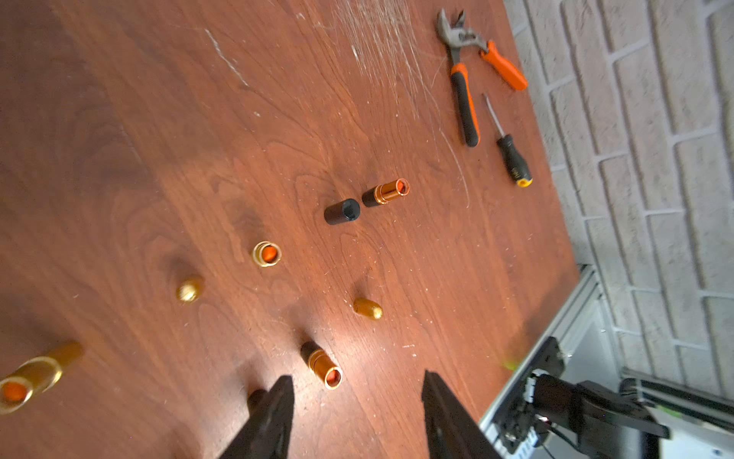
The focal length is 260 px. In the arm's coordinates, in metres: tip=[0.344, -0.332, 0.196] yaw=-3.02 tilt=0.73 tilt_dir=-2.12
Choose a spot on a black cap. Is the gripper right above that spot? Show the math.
Black cap: pixel (340, 212)
Going straight down, the gripper lands at: (273, 305)
Gap right in the image: about 0.051 m
Gap up in the image: about 0.083 m
Image right, in the arm's axes = (cos(yaw), sin(yaw)) = (cos(-3.02), sin(-3.02)) = (-0.993, -0.121)
Image up, in the arm's axes = (-sin(yaw), cos(yaw)) = (0.121, -0.993)
Move = gap right * image right + gap up * image up = 0.051 * (-0.993, -0.121) + 0.083 * (0.121, -0.993) = (-0.041, -0.089) m
New position = tip + move = (0.344, -0.332) + (-0.041, -0.089) = (0.303, -0.421) m
Distance to move = sqrt((-0.041)^2 + (-0.089)^2) = 0.098 m
Lined up (within 0.02 m)? 0.098 >= 0.02, so no
